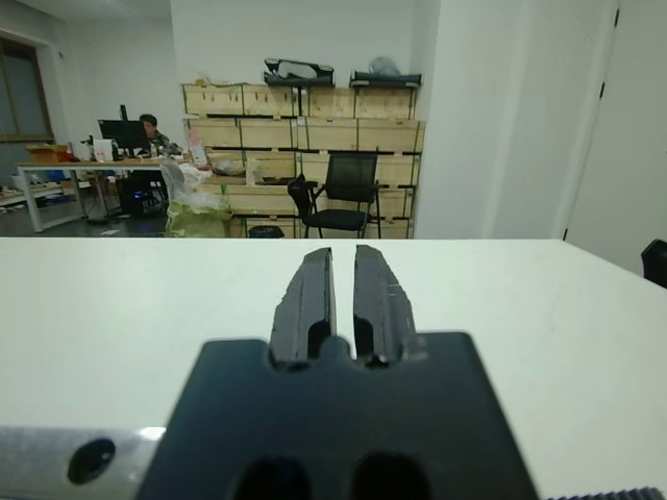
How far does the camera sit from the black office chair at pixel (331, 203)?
278.2 centimeters
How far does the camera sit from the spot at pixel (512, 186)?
267.7 centimeters
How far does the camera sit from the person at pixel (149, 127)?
341.5 centimeters
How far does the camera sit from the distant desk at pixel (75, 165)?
294.9 centimeters
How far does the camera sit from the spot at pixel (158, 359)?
30.3 centimeters
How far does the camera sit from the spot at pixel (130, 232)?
325.3 centimeters
